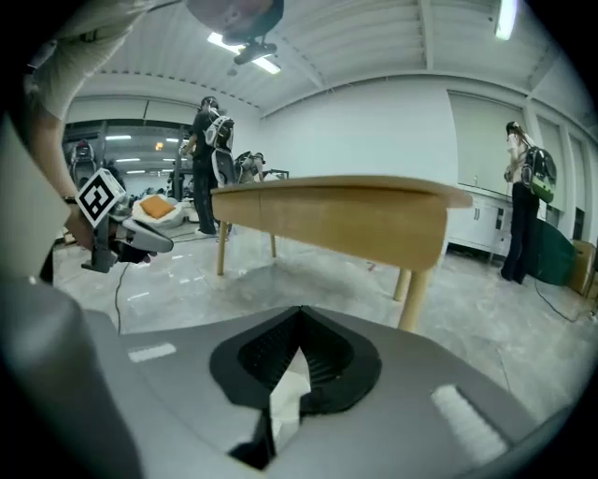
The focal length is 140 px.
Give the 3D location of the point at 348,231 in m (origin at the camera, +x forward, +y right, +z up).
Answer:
(0.244, 0.083, 0.012)

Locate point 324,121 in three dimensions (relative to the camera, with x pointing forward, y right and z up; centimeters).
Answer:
(219.7, 42.6, 220.9)

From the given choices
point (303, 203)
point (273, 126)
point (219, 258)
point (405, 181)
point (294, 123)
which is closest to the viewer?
point (405, 181)

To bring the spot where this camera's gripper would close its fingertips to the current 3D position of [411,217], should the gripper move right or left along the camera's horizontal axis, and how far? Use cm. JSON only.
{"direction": "right", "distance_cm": 16.8}

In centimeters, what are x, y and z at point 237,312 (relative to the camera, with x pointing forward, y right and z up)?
(47.4, -24.4, -28.3)

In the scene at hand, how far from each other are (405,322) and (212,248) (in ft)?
4.344

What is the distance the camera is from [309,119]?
7.742 ft

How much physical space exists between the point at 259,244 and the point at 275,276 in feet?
1.998

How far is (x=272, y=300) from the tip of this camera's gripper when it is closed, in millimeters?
516

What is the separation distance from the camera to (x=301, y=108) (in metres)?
2.399

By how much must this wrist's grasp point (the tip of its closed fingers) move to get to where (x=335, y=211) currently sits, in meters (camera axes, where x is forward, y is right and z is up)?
(0.144, 0.069, 0.101)

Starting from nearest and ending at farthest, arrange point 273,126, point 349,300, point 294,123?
point 349,300
point 294,123
point 273,126

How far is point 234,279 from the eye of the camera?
0.695 metres

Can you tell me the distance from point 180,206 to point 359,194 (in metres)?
2.889

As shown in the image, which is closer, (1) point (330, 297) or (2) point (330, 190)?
(2) point (330, 190)

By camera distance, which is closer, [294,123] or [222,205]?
[222,205]

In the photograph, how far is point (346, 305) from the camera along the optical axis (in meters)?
0.551

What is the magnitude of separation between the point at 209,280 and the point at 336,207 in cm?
74.0

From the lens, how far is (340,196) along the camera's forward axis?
239mm

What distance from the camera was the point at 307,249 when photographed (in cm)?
122.3

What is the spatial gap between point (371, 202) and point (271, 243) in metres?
0.880

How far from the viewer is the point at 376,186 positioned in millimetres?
196

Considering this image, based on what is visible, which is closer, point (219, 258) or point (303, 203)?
point (303, 203)

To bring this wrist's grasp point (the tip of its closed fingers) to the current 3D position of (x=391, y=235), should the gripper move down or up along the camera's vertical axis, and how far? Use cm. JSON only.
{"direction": "up", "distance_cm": 5.8}

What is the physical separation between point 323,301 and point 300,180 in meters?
0.502

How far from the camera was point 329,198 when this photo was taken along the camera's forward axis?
252 millimetres

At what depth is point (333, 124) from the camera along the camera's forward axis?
2.124 m
